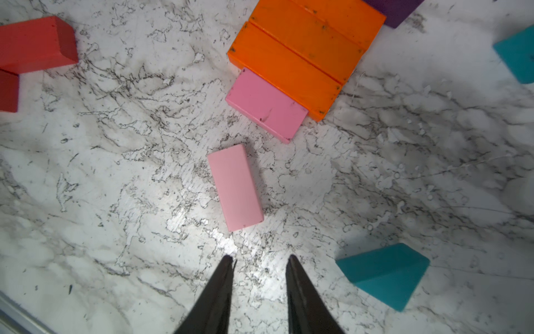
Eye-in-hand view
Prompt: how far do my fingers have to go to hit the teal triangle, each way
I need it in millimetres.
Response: right by 85 mm, down by 35 mm, forward by 23 mm

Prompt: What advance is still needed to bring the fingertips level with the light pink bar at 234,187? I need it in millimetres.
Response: 61 mm

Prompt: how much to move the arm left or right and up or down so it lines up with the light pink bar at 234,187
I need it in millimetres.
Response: left by 22 mm, up by 7 mm

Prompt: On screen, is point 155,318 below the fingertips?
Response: yes

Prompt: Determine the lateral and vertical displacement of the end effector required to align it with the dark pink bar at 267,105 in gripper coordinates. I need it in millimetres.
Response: right by 3 mm, up by 60 mm

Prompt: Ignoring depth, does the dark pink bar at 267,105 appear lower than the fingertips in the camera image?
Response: no

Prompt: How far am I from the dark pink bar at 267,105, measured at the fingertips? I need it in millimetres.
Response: 105 mm

